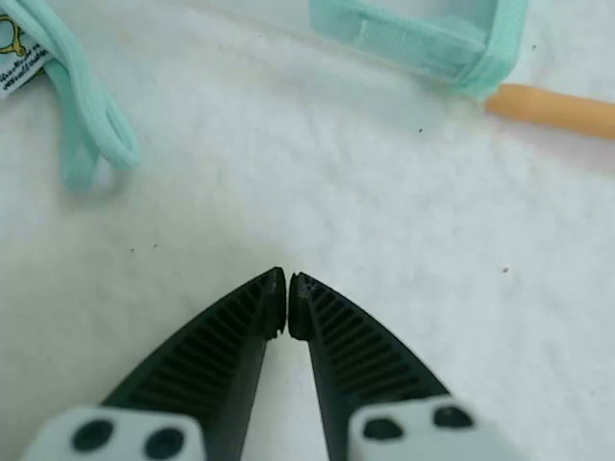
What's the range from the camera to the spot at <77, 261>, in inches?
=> 6.8 inches
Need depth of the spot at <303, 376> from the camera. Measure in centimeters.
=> 17.0 centimeters
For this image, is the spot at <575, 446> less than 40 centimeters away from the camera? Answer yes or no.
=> Yes
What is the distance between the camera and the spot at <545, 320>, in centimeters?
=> 17.9 centimeters
